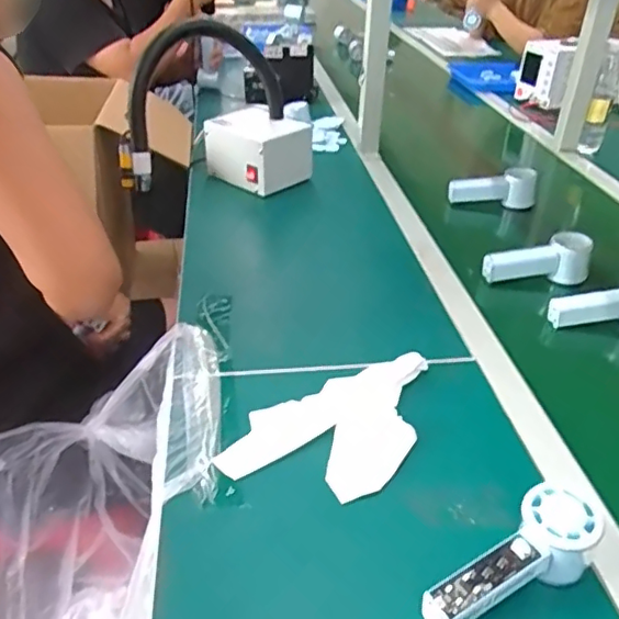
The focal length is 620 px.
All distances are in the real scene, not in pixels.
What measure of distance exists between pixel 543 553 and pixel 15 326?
1.922 ft

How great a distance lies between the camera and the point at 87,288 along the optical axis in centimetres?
70.7

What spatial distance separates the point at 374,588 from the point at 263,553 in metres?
0.10

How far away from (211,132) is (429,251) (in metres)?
0.51

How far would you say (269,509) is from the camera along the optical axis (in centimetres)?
54.1

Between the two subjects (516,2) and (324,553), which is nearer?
(324,553)

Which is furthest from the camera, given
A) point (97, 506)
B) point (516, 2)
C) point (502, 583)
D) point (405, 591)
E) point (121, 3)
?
point (516, 2)

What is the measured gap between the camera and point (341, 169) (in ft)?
4.16

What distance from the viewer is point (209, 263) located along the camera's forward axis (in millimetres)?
887

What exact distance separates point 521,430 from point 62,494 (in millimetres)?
562

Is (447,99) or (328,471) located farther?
(447,99)

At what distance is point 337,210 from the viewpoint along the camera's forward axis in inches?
45.84

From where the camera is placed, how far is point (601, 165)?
1348 millimetres

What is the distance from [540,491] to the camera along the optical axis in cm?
48.4

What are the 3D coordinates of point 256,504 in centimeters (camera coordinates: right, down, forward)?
(-4.7, 17.3, 54.5)

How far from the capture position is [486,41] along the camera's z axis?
231.9 centimetres

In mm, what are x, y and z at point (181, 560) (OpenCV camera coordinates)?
(-104, 205, 502)

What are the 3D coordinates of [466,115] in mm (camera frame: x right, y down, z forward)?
(638, -785, 2493)

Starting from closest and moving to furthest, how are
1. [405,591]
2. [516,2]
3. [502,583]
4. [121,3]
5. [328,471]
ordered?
1. [502,583]
2. [405,591]
3. [328,471]
4. [121,3]
5. [516,2]

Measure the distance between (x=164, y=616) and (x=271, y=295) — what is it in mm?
515

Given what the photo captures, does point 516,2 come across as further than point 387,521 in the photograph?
Yes

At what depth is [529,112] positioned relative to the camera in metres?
1.62

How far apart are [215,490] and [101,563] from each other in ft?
1.67
